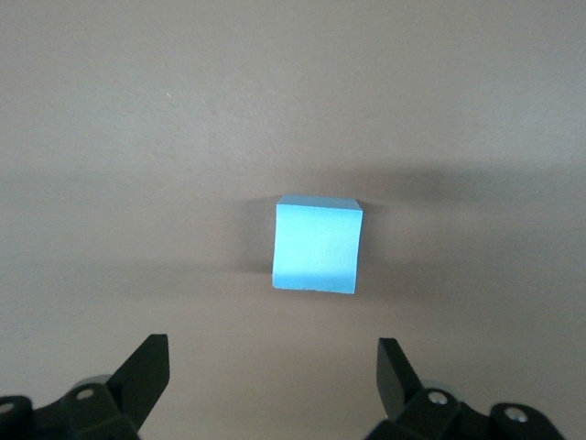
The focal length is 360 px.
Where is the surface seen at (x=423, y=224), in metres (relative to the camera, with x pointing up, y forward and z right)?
(0.000, 0.298, 0.107)

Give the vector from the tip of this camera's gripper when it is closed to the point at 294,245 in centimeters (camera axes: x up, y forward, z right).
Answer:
(4.8, 8.2, 0.9)

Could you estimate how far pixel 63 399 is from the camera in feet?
0.335

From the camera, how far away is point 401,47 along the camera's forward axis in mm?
276

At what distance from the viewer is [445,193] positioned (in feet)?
0.962

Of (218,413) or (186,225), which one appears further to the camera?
(218,413)

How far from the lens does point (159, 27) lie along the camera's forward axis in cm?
28.1

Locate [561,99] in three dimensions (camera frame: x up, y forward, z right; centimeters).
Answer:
(9.8, 27.7, 20.9)

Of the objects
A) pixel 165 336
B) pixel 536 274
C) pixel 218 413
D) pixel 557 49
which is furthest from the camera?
pixel 218 413

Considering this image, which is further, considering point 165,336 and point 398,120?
point 398,120

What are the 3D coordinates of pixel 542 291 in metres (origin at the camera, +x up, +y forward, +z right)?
(-0.058, 0.303, 0.213)

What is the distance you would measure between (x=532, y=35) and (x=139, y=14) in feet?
1.007

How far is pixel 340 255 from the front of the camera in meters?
0.247

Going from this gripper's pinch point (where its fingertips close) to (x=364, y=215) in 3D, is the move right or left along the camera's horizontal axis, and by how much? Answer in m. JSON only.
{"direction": "right", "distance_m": 0.069}

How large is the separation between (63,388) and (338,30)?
1.340ft

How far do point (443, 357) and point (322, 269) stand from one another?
0.526 feet

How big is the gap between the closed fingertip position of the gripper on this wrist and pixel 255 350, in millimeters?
171

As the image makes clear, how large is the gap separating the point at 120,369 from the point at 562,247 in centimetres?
33.6

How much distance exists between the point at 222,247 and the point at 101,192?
115 mm

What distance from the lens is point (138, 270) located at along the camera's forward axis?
0.317 metres

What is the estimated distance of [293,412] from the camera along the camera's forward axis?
334 millimetres

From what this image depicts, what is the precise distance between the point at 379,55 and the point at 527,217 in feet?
0.594

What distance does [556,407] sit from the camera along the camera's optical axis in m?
0.321

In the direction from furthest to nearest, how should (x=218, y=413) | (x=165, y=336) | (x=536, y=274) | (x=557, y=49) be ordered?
1. (x=218, y=413)
2. (x=536, y=274)
3. (x=557, y=49)
4. (x=165, y=336)

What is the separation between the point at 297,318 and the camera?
0.318 m

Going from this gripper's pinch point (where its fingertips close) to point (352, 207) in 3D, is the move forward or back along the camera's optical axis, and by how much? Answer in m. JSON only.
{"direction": "forward", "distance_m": 0.088}
